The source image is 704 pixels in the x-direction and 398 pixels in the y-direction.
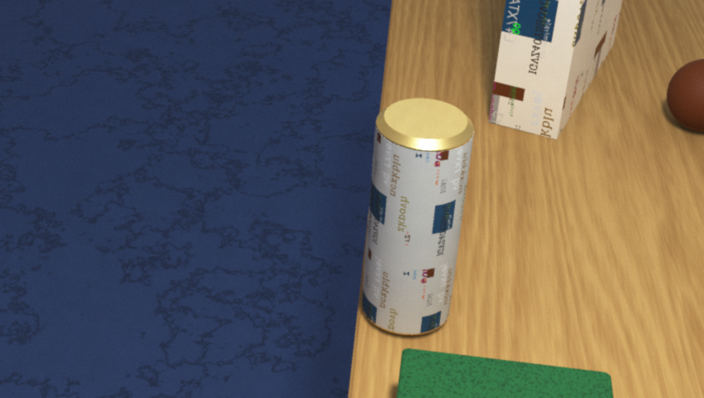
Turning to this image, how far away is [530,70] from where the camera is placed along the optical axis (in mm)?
823

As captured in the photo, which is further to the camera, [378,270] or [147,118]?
[147,118]

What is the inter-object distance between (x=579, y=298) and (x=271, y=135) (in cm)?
146.8

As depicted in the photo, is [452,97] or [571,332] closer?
[571,332]

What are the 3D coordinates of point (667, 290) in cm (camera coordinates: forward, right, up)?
(69.2, 20.0, -5.8)

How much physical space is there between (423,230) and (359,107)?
163.8 cm

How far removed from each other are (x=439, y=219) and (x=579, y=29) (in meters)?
0.27

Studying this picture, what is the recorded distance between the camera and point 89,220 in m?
1.84

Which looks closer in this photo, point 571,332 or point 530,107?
point 571,332

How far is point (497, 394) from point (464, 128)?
0.14m

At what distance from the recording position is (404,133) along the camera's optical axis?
22.46 inches

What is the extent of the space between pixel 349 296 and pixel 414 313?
1.08 m

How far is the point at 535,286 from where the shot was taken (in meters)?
0.69

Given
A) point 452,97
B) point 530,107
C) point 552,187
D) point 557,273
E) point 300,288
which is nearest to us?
point 557,273

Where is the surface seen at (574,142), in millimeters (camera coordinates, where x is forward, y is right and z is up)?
(843, 172, 44)

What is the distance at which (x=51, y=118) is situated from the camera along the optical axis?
2112mm

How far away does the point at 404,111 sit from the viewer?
0.59 meters

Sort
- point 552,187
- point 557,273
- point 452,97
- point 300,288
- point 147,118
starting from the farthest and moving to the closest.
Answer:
point 147,118 → point 300,288 → point 452,97 → point 552,187 → point 557,273

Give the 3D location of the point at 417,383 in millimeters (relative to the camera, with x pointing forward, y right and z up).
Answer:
(552, 33, -93)

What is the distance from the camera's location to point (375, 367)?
0.62 metres

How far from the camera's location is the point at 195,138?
207.9cm

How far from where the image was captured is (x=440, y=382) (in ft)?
1.81

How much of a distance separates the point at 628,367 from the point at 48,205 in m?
1.42
